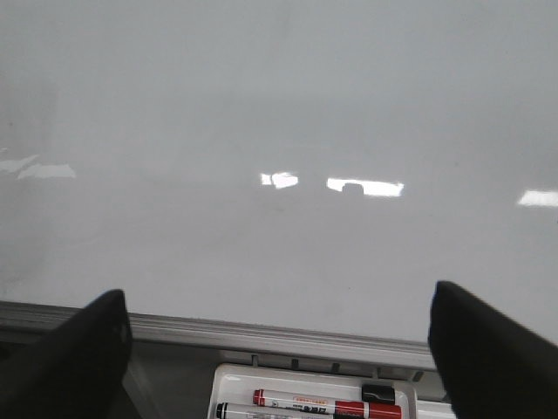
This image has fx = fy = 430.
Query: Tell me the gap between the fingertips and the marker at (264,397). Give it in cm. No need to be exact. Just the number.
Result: 35
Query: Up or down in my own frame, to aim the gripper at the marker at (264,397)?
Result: down
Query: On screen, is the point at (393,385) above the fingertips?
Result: no
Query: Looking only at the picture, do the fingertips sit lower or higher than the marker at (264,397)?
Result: higher
